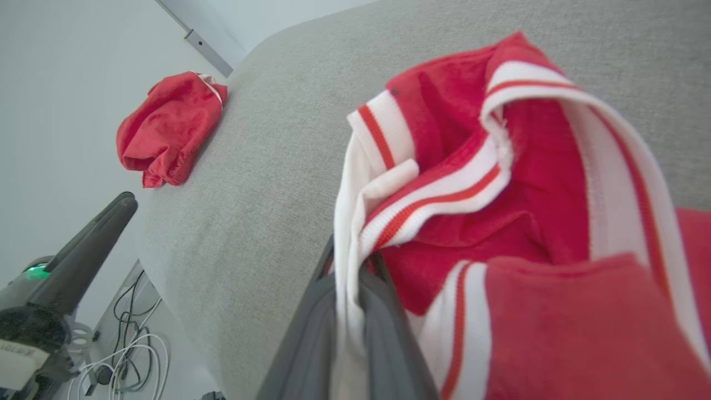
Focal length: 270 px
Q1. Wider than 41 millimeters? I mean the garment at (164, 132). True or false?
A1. True

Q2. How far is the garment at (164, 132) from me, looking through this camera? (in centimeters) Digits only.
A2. 35.3

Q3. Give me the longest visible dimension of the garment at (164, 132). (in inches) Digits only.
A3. 6.1

